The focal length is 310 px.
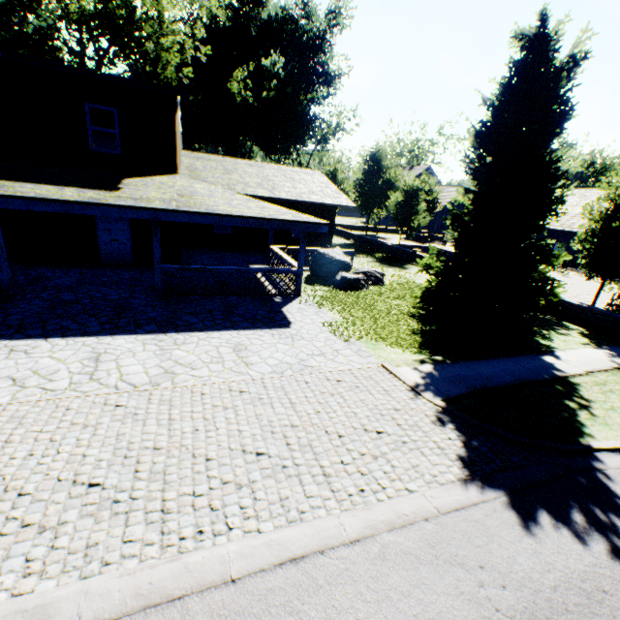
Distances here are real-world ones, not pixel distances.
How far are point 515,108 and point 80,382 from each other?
1508cm

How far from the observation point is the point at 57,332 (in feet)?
24.7

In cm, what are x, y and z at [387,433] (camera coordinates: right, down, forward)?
(137, 217, 545)

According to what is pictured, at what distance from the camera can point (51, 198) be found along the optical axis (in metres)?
8.15

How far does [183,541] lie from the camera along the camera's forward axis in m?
3.45

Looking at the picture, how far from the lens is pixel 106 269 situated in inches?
504

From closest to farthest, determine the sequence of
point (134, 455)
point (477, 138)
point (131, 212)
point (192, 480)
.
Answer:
point (192, 480)
point (134, 455)
point (131, 212)
point (477, 138)

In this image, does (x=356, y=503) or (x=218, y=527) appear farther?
(x=356, y=503)

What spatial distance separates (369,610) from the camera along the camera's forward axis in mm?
3066

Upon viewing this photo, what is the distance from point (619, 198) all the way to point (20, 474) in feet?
67.1

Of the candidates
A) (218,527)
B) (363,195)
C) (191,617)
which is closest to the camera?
(191,617)

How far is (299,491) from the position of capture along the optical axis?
4195 millimetres

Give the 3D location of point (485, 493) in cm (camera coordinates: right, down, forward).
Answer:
(256, 267, 452)

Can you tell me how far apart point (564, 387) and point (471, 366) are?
83.5 inches

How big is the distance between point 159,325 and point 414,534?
24.9ft

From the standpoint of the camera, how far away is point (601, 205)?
1323cm

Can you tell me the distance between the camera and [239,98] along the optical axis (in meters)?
40.9

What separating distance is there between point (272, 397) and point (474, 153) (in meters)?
11.5

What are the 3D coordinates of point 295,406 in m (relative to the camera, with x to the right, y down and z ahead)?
(-0.27, 1.82, 5.86)

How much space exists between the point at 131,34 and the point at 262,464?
4161 centimetres

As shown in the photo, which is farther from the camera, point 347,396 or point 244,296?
point 244,296

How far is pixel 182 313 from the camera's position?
373 inches
